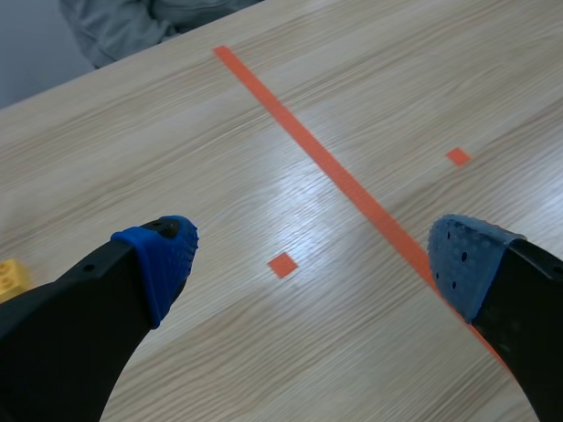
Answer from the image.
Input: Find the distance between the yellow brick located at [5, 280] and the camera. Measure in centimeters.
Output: 31.4cm
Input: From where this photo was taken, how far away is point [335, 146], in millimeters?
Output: 396mm
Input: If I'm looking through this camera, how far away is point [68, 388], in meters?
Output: 0.072m
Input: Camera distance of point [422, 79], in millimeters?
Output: 444mm
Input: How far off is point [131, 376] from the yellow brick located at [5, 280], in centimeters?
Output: 14.4cm
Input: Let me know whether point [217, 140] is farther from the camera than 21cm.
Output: yes
